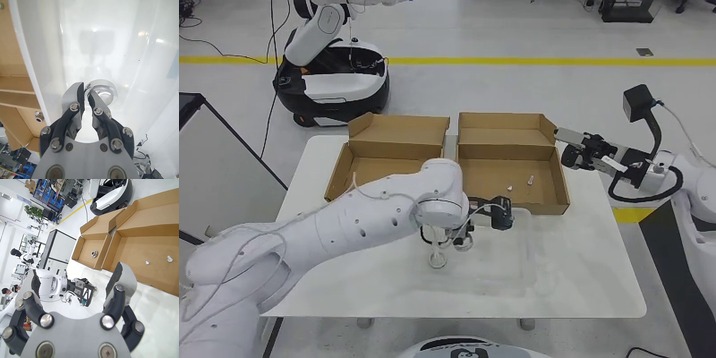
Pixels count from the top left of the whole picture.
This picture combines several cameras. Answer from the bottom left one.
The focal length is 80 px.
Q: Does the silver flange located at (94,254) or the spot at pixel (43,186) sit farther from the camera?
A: spot at pixel (43,186)
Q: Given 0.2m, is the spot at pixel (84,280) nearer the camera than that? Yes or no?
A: no
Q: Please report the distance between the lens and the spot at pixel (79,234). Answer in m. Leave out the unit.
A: 0.832
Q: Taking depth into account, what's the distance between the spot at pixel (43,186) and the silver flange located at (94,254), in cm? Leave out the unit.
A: 539.2
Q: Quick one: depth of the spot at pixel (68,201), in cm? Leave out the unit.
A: 289.8
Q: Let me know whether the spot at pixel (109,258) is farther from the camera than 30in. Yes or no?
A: no
